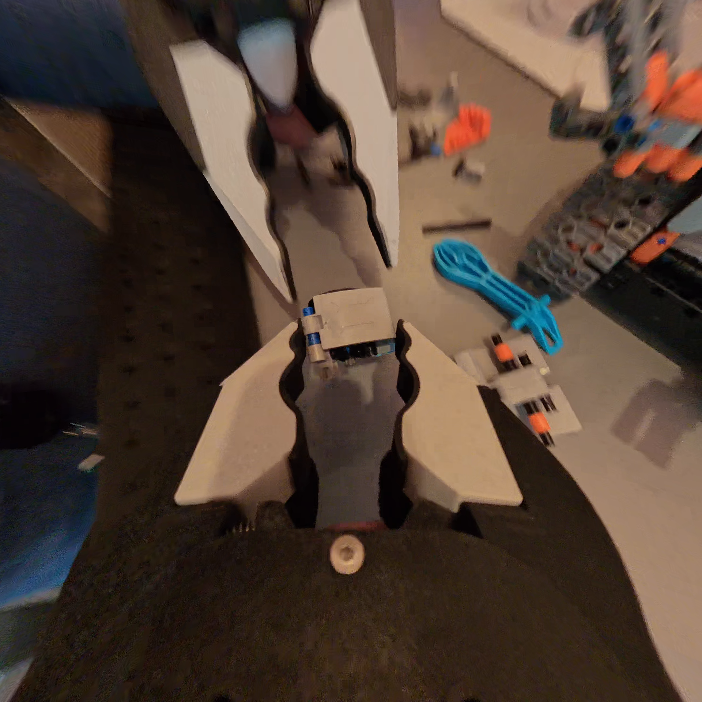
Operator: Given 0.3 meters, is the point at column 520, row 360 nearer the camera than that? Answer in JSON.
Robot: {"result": true}
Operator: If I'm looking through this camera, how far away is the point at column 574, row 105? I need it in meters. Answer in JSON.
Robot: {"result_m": 0.118}
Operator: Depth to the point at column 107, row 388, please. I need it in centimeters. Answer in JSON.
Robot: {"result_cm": 17.5}
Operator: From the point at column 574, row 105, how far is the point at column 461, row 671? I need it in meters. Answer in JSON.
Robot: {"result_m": 0.178}
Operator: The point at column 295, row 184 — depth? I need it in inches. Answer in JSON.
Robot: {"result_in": 9.5}
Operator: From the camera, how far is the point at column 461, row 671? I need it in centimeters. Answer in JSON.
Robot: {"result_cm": 3.8}
